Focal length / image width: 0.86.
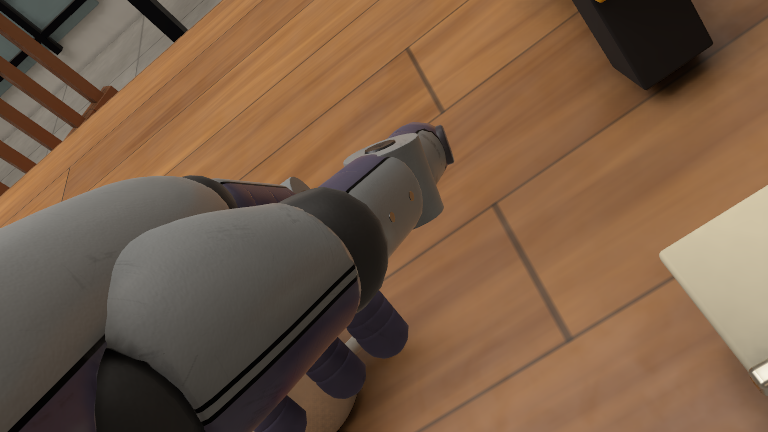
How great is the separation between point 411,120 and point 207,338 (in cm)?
53.0

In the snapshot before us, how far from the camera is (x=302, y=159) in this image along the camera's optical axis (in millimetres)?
677

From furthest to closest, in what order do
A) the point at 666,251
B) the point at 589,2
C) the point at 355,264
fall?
the point at 589,2
the point at 666,251
the point at 355,264

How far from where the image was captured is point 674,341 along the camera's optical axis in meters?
0.35

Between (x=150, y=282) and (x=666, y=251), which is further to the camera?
(x=666, y=251)

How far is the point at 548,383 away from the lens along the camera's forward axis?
37.8 centimetres

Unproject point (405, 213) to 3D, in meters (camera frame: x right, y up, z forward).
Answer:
(0.004, 0.001, 0.136)

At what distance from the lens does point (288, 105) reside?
763mm

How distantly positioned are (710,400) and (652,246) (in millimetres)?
97

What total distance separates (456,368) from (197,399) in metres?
0.36

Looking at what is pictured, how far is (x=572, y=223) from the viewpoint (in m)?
0.43

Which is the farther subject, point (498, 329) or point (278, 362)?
point (498, 329)

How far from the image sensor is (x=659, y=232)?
15.34 inches

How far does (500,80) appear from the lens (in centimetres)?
55.7

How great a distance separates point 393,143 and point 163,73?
1.04 m

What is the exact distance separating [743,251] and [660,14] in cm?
25.8

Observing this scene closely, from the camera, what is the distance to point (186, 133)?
89.6cm

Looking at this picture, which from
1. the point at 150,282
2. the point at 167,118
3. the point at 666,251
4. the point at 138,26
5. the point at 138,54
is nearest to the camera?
the point at 150,282

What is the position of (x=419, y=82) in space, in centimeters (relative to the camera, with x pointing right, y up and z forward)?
(3.4, 12.7, 62.8)

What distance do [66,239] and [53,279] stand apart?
1.0 cm

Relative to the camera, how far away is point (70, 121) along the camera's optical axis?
1.94 meters

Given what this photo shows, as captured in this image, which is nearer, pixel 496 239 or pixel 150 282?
pixel 150 282

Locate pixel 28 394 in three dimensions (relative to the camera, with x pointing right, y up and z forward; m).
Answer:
(-0.034, -0.017, 0.064)
